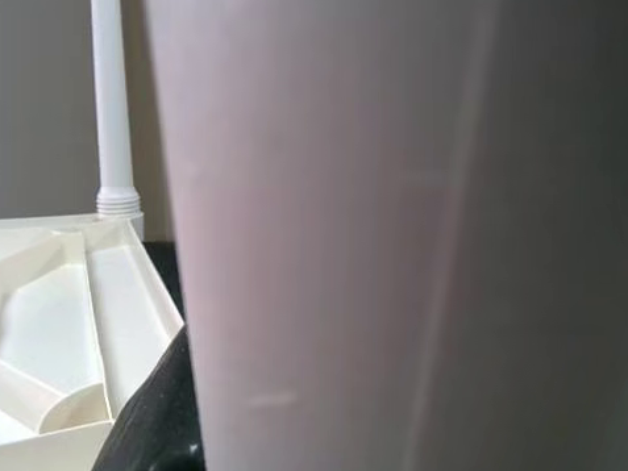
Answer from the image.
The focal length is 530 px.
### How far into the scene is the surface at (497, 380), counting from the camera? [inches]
2.4 inches or so.

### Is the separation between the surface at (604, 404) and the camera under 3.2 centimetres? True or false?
False

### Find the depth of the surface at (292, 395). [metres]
Roughly 0.062 metres.

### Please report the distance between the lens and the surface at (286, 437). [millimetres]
Its depth is about 64 millimetres.

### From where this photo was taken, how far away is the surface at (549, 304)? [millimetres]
It's 57 millimetres away.

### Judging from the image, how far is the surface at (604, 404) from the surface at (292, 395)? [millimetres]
That's roughly 37 millimetres.

